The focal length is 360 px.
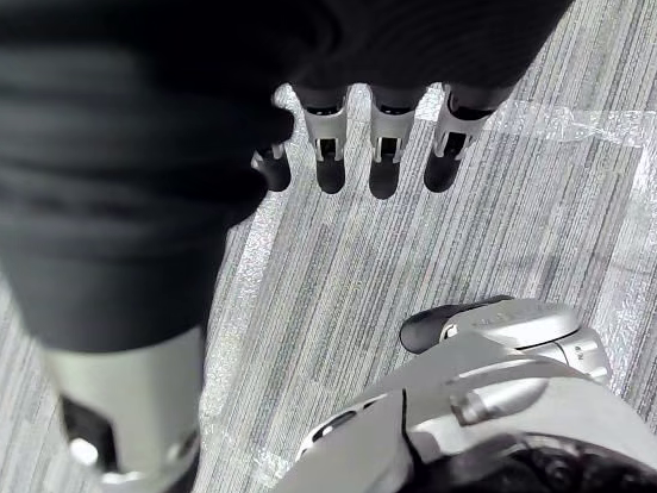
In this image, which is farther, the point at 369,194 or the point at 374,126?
the point at 369,194

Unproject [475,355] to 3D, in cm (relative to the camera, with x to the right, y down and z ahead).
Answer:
(8.3, 6.2, 20.5)

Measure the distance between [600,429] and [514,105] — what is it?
53.9 centimetres

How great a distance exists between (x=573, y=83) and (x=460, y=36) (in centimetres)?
59.6

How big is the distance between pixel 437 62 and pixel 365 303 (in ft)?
1.710

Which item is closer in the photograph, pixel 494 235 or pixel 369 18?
pixel 369 18

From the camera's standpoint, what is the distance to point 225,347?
652 mm

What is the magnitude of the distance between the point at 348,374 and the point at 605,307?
0.381 meters

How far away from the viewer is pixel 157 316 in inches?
2.53

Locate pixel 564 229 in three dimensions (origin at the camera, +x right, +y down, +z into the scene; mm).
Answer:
(338, -25, 519)

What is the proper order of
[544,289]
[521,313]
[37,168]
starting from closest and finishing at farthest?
[37,168]
[521,313]
[544,289]

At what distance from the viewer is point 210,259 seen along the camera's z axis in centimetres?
6.7

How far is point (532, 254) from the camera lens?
0.526 metres

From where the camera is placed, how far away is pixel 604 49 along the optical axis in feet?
1.708

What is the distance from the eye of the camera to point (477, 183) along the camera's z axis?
0.553m

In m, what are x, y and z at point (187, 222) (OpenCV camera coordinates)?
(-0.024, -0.004, 0.060)

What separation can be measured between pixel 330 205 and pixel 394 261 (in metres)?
0.144

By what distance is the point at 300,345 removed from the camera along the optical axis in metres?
0.610

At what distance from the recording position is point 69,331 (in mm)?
60

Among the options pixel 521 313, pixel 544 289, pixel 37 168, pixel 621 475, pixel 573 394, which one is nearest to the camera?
pixel 37 168

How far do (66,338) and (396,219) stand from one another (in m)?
0.546

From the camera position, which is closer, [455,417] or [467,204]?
[455,417]

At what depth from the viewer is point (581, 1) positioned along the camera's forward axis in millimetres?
532
